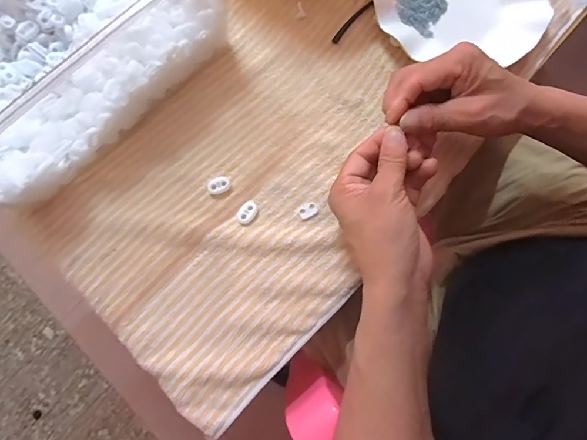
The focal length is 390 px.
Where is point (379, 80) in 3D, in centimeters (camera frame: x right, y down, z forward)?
(9.1, -14.8, 39.0)

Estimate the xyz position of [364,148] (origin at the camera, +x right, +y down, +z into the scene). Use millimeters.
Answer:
(61, -62, 324)

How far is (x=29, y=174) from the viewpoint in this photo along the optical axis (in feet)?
1.054

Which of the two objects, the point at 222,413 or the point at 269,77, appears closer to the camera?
the point at 222,413

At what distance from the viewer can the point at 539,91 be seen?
302mm

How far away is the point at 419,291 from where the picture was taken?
29.3cm

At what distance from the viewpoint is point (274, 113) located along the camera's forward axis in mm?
386

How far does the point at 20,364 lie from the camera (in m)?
0.850

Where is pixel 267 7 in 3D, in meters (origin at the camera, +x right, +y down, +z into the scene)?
(-0.028, -0.233, 0.402)

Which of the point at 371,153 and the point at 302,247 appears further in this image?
the point at 302,247

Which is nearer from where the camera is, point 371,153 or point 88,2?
point 371,153

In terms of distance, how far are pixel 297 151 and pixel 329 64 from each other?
0.103 meters

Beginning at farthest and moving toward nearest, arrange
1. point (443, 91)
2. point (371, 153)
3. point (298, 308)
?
point (298, 308) > point (371, 153) > point (443, 91)

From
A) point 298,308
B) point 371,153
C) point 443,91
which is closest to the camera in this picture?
point 443,91

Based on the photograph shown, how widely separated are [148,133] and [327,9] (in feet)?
0.769

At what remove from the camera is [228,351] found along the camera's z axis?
1.149ft

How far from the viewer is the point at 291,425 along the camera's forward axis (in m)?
0.359

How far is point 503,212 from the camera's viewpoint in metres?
0.437

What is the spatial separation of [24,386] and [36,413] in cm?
5.9

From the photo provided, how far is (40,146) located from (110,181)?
6.5 centimetres

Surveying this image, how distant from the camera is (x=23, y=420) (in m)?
0.836

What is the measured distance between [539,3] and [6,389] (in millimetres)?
1112
